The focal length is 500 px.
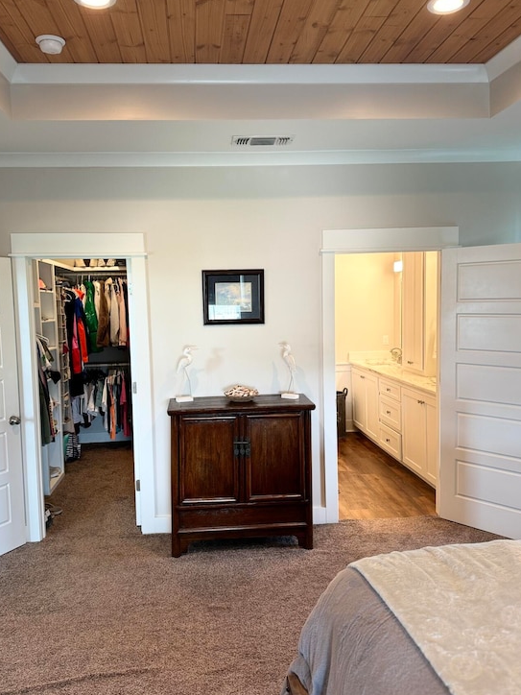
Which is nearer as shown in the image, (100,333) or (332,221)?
(332,221)

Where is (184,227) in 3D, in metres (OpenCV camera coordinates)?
(-0.53, -0.83, 3.45)

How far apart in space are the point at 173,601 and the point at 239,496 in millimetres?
739

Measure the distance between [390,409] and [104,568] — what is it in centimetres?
317

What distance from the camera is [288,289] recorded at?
11.7ft

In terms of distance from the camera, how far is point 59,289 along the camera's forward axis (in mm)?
5148

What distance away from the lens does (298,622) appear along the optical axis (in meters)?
2.53

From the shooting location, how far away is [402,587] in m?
1.46

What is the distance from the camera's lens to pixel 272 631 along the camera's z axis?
8.09 feet

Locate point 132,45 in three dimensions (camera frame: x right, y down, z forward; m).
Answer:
(-0.62, -1.46, 2.40)

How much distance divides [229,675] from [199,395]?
1763 mm

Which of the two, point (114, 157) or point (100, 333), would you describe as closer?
point (114, 157)

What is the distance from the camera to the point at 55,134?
9.47 feet

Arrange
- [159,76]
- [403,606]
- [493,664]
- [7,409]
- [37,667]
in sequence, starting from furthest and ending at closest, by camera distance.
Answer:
1. [7,409]
2. [159,76]
3. [37,667]
4. [403,606]
5. [493,664]

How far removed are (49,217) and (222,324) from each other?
1.38 meters

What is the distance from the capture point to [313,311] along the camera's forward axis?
142 inches

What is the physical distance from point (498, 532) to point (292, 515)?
1422 millimetres

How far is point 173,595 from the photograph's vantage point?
9.12 ft

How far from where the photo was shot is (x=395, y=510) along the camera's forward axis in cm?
391

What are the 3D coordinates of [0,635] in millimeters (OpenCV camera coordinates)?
(-1281, 1419, 2434)

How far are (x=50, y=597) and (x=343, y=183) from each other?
3174mm

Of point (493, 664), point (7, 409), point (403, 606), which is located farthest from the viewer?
point (7, 409)

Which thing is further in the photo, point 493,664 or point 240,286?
point 240,286
